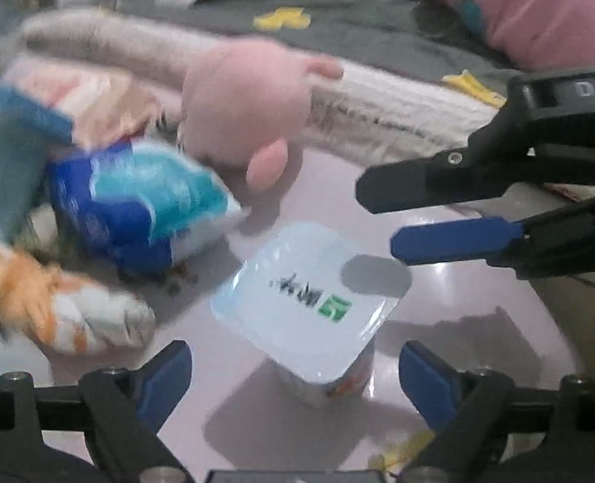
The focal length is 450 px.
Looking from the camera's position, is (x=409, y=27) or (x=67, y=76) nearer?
(x=67, y=76)

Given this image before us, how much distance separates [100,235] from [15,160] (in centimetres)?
12.1

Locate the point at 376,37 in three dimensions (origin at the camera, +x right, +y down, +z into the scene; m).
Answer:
(0.080, -0.207, 0.417)

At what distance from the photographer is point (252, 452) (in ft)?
0.60

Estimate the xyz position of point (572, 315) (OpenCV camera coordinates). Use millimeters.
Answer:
(167, 45, 233)

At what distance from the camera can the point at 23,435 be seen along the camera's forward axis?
0.07 m

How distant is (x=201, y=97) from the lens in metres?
0.27

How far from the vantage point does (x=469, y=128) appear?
289mm

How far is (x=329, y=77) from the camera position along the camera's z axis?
0.972ft

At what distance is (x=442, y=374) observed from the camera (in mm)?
106

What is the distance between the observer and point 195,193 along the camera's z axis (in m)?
0.25

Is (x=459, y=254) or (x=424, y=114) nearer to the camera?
(x=459, y=254)

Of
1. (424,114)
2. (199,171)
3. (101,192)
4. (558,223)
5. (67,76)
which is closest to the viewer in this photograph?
(558,223)

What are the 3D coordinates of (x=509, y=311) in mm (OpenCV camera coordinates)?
(120, 39, 231)

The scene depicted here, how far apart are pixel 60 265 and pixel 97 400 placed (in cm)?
21.4

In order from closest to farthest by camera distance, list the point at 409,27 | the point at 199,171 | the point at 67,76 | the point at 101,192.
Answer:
1. the point at 101,192
2. the point at 199,171
3. the point at 67,76
4. the point at 409,27

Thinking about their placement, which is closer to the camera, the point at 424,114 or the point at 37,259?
the point at 37,259

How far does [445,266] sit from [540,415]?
17.2 centimetres

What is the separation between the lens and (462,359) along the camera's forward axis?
210 millimetres

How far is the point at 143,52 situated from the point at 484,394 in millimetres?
436

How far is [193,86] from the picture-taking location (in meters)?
0.28

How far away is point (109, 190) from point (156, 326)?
0.08 meters

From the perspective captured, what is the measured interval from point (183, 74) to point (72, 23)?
0.819ft
